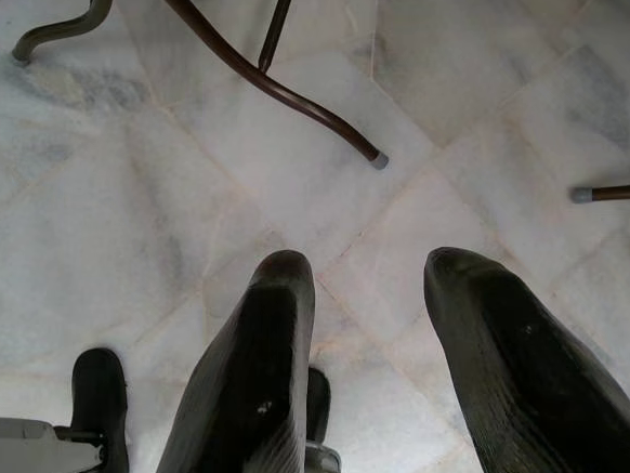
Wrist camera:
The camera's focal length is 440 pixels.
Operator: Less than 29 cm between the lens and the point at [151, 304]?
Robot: No.
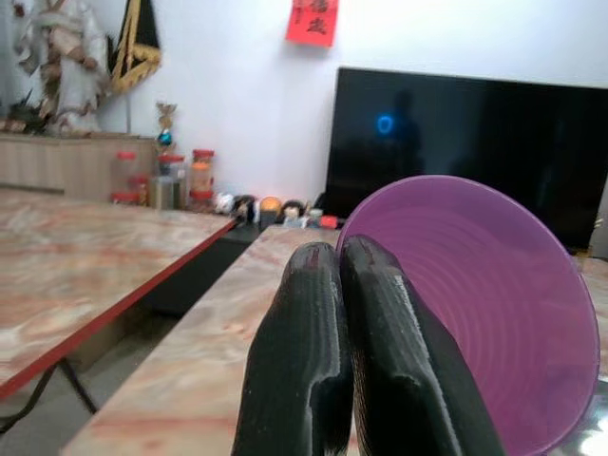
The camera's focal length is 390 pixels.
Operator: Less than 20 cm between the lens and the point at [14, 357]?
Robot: No.
